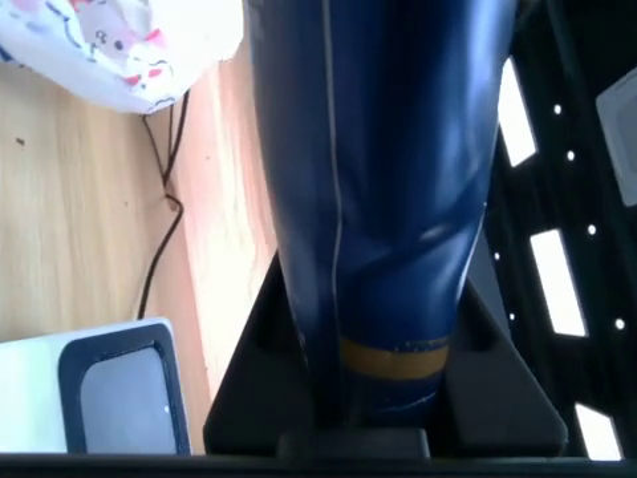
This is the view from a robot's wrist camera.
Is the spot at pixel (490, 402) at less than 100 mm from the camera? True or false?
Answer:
true
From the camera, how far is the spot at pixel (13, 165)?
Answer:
The camera is 239 mm from the spot at pixel (13, 165).
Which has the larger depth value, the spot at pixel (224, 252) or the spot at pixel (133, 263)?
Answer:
The farther one is the spot at pixel (224, 252).
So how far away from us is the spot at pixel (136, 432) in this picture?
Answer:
Somewhere near 183 mm.
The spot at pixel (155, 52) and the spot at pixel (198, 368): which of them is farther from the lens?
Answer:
The spot at pixel (198, 368) is the farther one.
